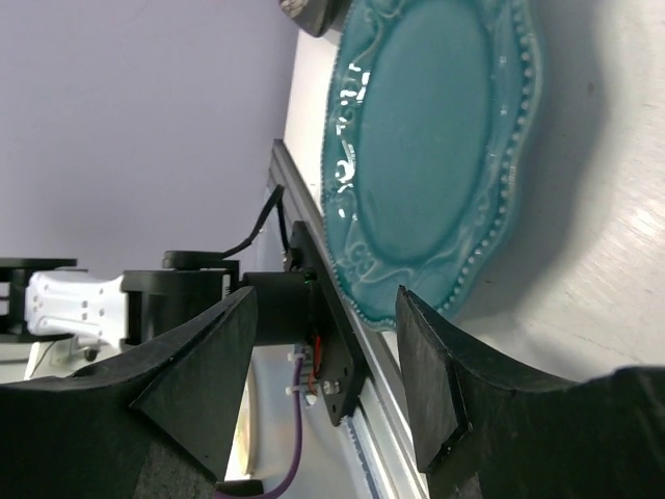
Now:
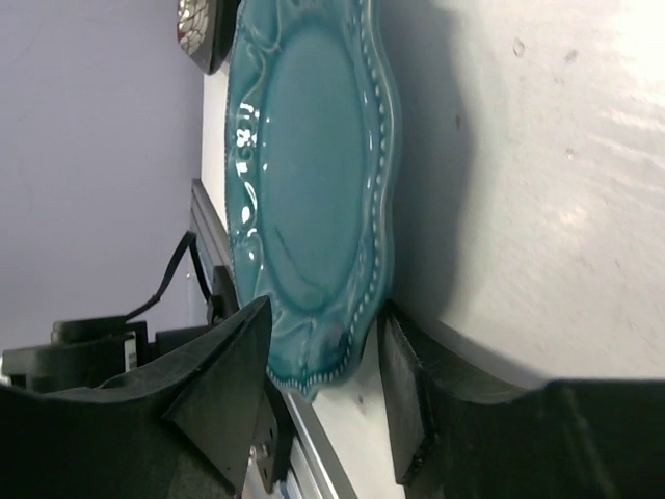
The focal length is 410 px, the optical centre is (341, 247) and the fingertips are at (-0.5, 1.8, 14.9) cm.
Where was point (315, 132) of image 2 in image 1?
[431, 95]
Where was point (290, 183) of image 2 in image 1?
[396, 143]
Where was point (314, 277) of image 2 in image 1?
[413, 231]
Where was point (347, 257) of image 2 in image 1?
[456, 212]
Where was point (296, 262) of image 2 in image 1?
[394, 217]
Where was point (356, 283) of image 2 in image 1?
[474, 231]
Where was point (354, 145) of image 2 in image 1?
[476, 107]
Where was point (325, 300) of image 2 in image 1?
[425, 252]
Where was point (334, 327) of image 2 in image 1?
[437, 275]
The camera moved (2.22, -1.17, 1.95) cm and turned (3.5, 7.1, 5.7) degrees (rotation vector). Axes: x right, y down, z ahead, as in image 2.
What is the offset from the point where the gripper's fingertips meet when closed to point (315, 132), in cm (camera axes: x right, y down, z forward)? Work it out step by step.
Match in image 1: (431, 95)
Lens distortion: small
Corrected for the turn = (431, 95) rotated by (-3.5, -7.1, -5.7) degrees = (364, 120)
Disparity in x = 364 - 315 = 49 px
Pixels from centre = 364 - 341 = 23 px
Depth = (focal length × move right - pixels from centre × move ahead) / disparity = (410 × 2.22 - 23 × 1.95) / 49 = (910.2 - 44.85) / 49 = 865.35 / 49 = 17.7 cm
Right of the camera = (x - centre x) × depth / focal length = (315 - 341) × 17.7 / 410 = -1.1 cm
Down from the camera = (y - centre y) × depth / focal length = (132 - 247) × 17.7 / 410 = -5.0 cm
Offset = (right, down, depth) - fingertips = (-1.1, -5.0, 17.7) - (-0.5, 1.8, 14.9) = (-0.6, -6.8, 2.8) cm
Would the fingertips close on that exact spot? no
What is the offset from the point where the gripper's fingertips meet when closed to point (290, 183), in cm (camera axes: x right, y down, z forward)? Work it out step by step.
Match in image 1: (396, 143)
Lens distortion: small
Corrected for the turn = (396, 143) rotated by (-3.5, -7.1, -5.7) degrees = (335, 168)
Disparity in x = 335 - 290 = 45 px
Pixels from centre = 335 - 341 = -6 px
Depth = (focal length × move right - pixels from centre × move ahead) / disparity = (410 × 2.22 - (-6) × 1.95) / 45 = (910.2 - (-11.7)) / 45 = 921.9 / 45 = 20.5 cm
Right of the camera = (x - centre x) × depth / focal length = (290 - 341) × 20.5 / 410 = -2.5 cm
Down from the camera = (y - centre y) × depth / focal length = (183 - 247) × 20.5 / 410 = -3.2 cm
Offset = (right, down, depth) - fingertips = (-2.5, -3.2, 20.5) - (-0.5, 1.8, 14.9) = (-2.0, -5.0, 5.6) cm
Would the fingertips close on that exact spot? no
